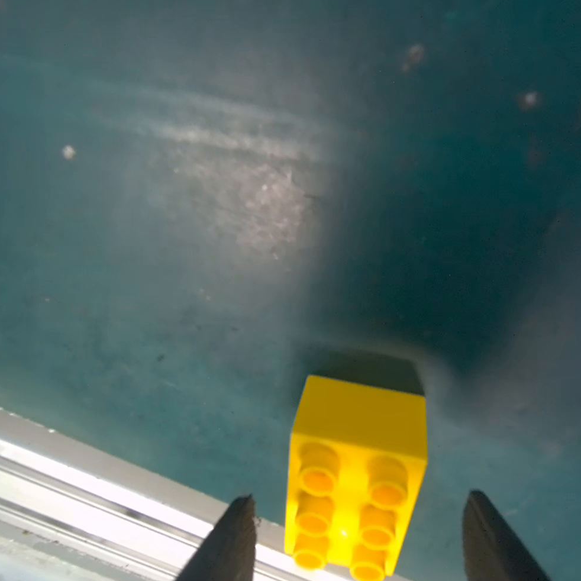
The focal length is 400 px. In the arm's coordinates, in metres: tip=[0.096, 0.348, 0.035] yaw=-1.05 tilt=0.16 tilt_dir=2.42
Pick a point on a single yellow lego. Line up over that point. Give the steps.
Single yellow lego: at (354, 484)
Where the gripper would land: (348, 502)
Offset right in the image ~ 0.001 m
Offset up in the image ~ 0.006 m
Image right, in the arm's axes = (cos(yaw), sin(yaw)) = (cos(-1.05), sin(-1.05)) = (0.498, -0.867)
Image up, in the arm's axes = (-sin(yaw), cos(yaw)) = (0.867, 0.498)
Move = offset right * image right + offset up * image up = 0.001 * (0.498, -0.867) + 0.006 * (0.867, 0.498) = (0.006, 0.002) m
Goal = tip + move = (0.096, 0.348) + (0.006, 0.002) = (0.102, 0.350) m
Distance to move = sqrt(0.006**2 + 0.002**2) = 0.006 m
Lined up already (within 0.02 m)? 0.006 < 0.02, so yes
